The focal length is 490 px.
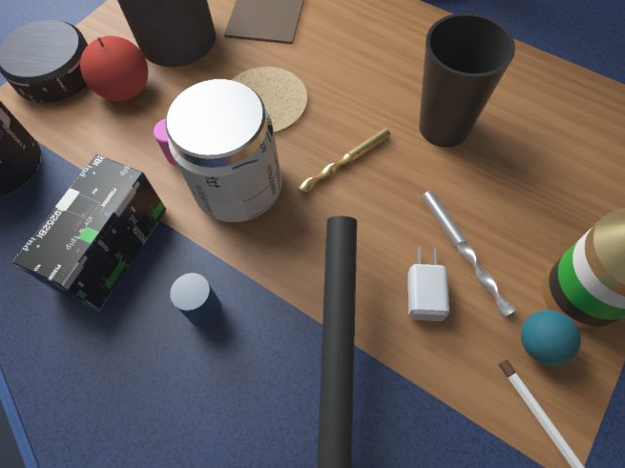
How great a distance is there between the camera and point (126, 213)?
1.251ft

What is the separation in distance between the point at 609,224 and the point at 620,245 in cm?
1.8

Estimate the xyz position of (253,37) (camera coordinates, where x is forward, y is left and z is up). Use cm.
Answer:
(52.2, 6.3, 21.0)

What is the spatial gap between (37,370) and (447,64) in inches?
16.46

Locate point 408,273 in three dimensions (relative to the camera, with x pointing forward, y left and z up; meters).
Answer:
(0.389, -0.077, -0.031)

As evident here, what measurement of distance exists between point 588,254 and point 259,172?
237mm

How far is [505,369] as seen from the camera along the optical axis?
356 mm

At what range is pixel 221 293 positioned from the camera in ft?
1.31

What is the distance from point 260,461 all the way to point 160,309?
14.1 centimetres

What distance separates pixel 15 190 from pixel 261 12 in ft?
1.01

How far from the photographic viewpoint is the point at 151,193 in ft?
1.32

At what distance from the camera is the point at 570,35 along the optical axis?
1.680 feet

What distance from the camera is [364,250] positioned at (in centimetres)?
41.1

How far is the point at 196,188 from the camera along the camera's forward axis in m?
0.38

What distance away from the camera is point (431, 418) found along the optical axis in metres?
0.35

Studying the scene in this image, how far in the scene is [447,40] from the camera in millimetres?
405

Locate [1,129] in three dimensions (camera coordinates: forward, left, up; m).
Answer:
(0.406, 0.255, 0.086)
